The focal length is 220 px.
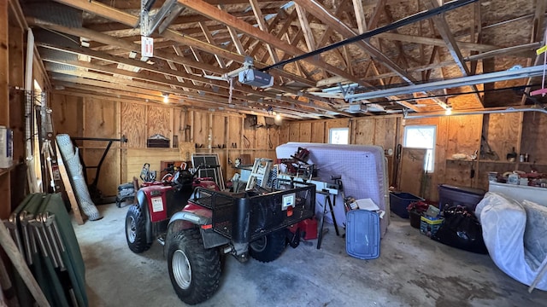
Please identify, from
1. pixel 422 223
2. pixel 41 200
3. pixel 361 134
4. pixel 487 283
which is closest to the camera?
pixel 41 200

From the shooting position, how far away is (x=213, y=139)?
720 centimetres

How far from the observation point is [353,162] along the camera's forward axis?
374 centimetres

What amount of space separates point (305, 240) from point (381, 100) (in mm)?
4421

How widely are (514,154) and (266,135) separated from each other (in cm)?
668

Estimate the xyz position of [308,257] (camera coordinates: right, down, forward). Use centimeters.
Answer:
(46, 139, 297)

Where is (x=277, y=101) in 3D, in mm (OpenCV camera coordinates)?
(95, -1292, 5512)

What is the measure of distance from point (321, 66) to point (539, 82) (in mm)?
4265

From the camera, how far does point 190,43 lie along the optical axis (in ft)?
7.79

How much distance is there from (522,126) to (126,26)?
735 centimetres

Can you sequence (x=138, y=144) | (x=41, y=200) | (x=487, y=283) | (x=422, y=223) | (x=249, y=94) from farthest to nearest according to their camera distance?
(x=138, y=144), (x=249, y=94), (x=422, y=223), (x=487, y=283), (x=41, y=200)

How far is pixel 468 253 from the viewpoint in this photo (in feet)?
10.7

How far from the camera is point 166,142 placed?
612cm

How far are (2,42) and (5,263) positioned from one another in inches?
58.0

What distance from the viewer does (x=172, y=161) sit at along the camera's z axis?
6.19 meters

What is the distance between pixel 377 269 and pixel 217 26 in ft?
12.5

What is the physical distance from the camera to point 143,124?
5.75 meters

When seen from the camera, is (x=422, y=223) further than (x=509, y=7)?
Yes

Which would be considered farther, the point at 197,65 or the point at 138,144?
the point at 138,144

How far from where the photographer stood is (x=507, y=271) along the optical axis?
8.49 feet

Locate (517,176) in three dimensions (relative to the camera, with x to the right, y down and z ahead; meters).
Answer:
(3.92, 0.36, 3.60)

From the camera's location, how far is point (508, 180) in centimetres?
369

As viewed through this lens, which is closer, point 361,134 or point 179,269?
point 179,269
